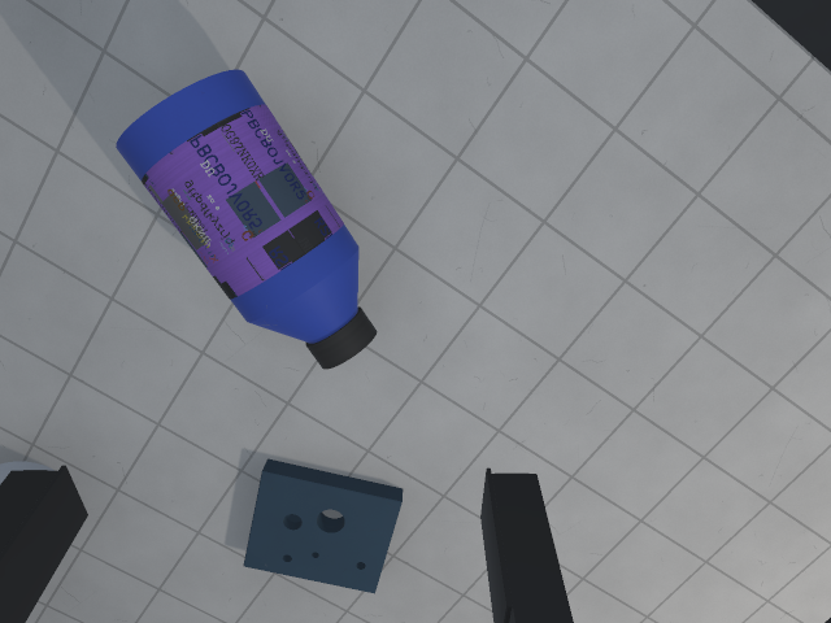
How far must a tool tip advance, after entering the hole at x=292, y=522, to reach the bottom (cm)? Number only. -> 0.6
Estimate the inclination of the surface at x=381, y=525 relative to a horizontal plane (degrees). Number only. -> 0
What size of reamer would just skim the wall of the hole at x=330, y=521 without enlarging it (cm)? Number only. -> 1.6
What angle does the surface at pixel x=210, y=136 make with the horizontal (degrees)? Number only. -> 24
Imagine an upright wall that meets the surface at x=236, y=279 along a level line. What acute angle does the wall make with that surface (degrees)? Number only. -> 63
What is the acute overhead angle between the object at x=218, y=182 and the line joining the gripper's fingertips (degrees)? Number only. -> 58
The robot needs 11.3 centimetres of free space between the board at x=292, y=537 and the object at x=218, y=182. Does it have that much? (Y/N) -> N.
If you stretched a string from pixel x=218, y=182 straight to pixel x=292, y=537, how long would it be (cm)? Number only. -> 20.3
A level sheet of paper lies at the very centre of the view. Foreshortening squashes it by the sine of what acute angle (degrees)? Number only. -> 72
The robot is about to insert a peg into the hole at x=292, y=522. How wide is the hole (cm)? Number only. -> 1.1
